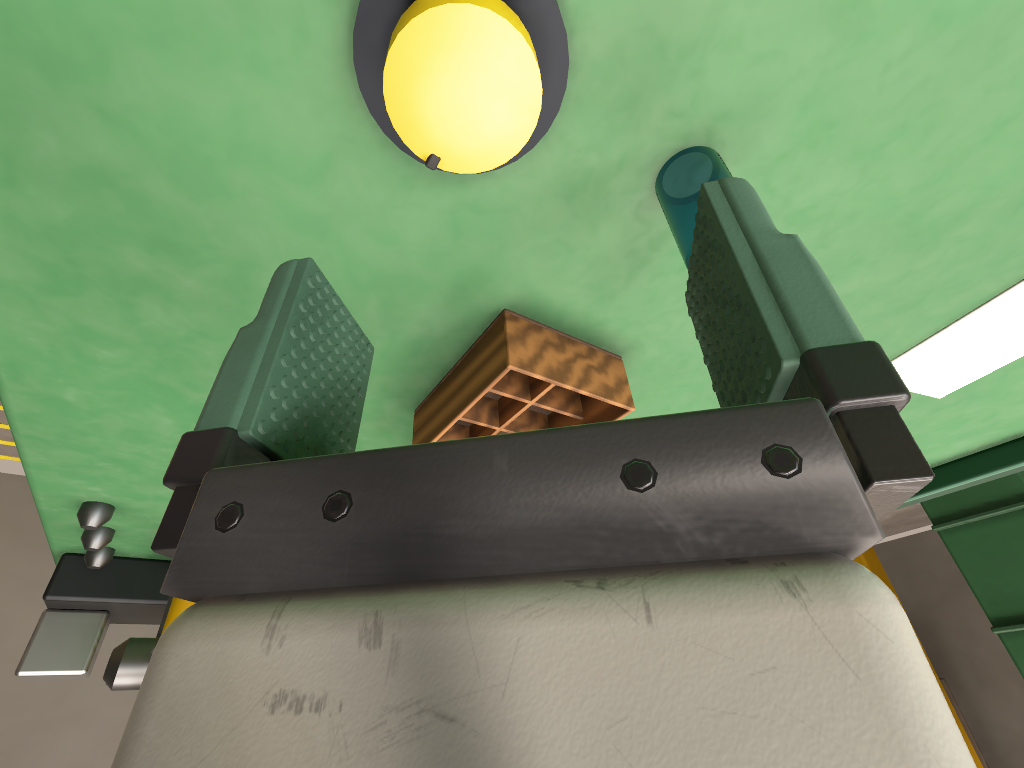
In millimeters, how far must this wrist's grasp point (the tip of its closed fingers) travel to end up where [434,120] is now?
221

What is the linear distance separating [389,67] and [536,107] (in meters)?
0.09

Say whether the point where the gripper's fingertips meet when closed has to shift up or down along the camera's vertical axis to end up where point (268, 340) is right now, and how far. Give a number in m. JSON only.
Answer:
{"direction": "down", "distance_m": 0.019}

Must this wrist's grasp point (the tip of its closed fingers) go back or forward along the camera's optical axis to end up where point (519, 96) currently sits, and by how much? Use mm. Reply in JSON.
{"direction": "forward", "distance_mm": 164}

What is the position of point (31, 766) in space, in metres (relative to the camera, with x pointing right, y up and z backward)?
(-2.069, -1.647, -2.032)

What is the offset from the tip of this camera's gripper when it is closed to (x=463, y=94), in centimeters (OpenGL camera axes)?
(-2.9, 14.6, -15.6)

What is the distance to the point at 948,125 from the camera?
15.01 inches

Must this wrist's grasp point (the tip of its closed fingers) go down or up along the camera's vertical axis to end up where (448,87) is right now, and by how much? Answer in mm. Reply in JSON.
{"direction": "up", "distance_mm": 148}

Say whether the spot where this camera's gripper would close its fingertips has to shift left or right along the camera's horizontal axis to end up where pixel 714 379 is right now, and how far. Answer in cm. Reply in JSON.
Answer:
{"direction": "right", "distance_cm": 5.1}

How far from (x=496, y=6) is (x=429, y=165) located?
0.10 m

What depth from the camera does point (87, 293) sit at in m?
0.46

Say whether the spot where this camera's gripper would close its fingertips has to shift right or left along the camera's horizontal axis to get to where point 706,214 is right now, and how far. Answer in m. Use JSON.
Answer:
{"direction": "right", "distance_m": 0.044}

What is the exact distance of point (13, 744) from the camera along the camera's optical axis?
203.6cm

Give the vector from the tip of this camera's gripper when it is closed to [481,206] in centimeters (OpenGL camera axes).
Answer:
(-2.6, 12.7, -28.4)

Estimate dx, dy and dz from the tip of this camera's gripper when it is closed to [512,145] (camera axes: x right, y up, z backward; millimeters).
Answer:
(1, 134, -192)

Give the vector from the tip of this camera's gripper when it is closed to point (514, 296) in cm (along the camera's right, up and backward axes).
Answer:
(0.3, 6.5, -37.6)

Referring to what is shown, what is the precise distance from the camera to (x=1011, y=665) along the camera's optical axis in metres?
3.96

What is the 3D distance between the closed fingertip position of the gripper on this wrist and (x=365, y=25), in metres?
0.27

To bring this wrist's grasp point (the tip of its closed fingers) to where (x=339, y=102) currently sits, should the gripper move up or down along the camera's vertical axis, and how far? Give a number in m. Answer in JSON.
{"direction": "up", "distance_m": 0.172}

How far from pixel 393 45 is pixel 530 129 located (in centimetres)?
9.5
